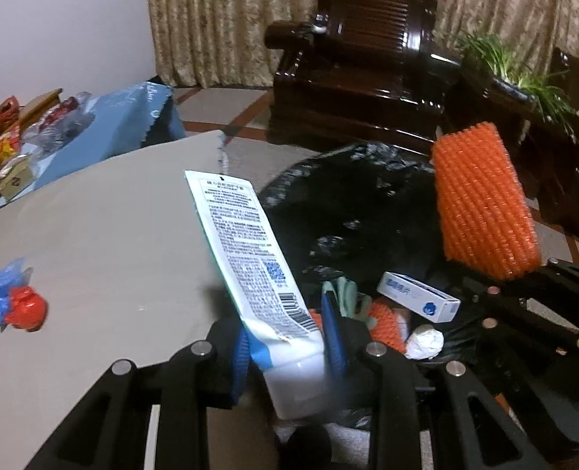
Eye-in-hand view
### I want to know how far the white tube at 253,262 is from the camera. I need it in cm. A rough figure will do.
12 centimeters

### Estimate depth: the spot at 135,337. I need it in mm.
225 millimeters

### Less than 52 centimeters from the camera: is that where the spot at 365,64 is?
no

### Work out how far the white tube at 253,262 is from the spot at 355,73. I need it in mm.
1423 millimeters

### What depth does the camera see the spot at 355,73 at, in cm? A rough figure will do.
120 centimeters

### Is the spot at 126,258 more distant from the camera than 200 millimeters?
yes

